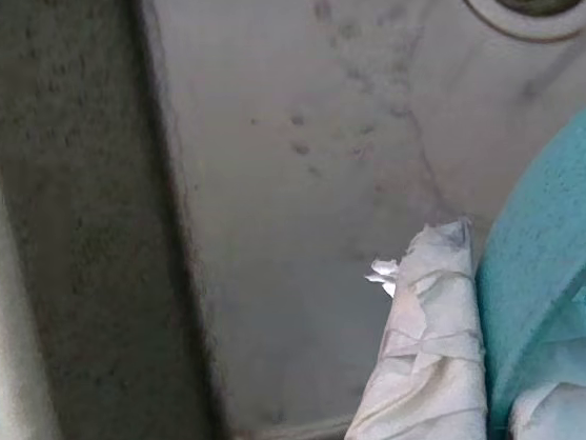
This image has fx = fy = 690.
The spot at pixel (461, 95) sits 41.3 centimetres from the camera.
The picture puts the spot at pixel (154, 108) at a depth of 40.2 centimetres.
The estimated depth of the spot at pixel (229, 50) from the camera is 41.1 centimetres.
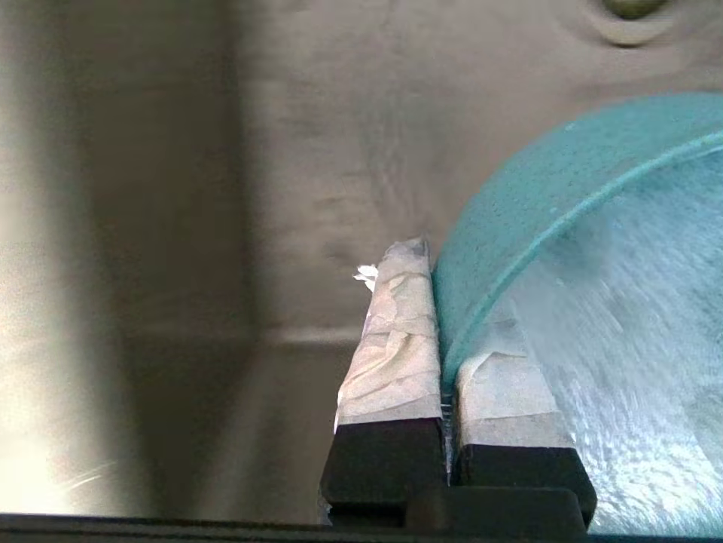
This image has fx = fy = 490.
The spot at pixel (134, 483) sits 16.8 centimetres from the camera.
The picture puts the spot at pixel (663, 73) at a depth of 31.7 centimetres.
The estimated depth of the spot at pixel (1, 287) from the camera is 12.3 centimetres.
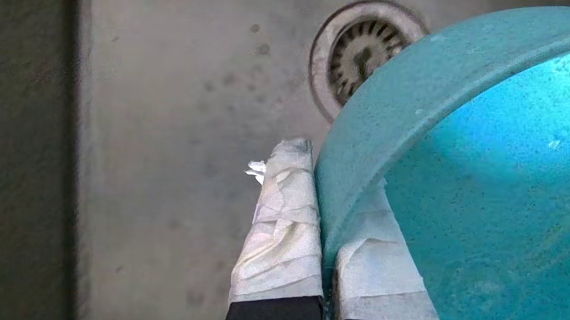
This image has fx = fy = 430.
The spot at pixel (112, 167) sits 32.9 centimetres from the camera.
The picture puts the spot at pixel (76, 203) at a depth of 31.3 centimetres.
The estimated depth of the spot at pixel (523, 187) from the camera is 16.6 centimetres.
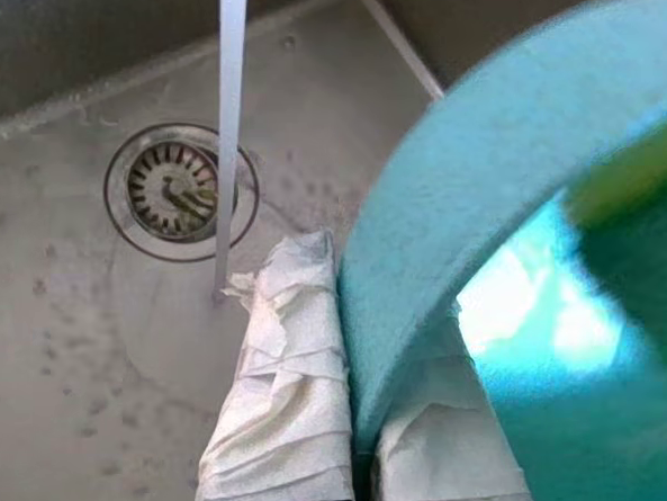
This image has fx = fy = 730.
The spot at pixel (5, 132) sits 54.5 centimetres from the camera.
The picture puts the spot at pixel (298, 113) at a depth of 60.8 centimetres.
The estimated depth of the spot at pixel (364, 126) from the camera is 61.6 centimetres.
